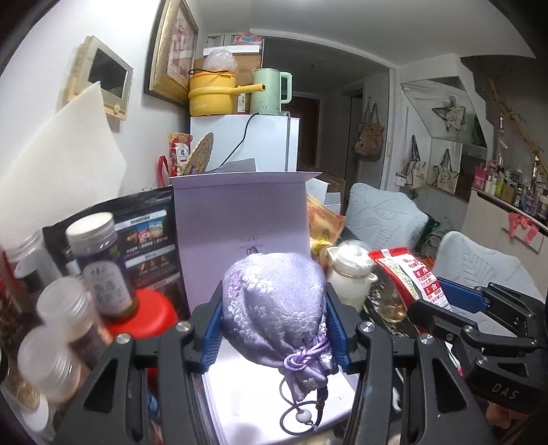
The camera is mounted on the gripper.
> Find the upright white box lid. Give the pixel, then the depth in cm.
column 239, row 208, 32.8 centimeters
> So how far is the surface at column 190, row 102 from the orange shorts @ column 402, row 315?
I can't spot any orange shorts.
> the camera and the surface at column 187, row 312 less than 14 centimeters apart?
no
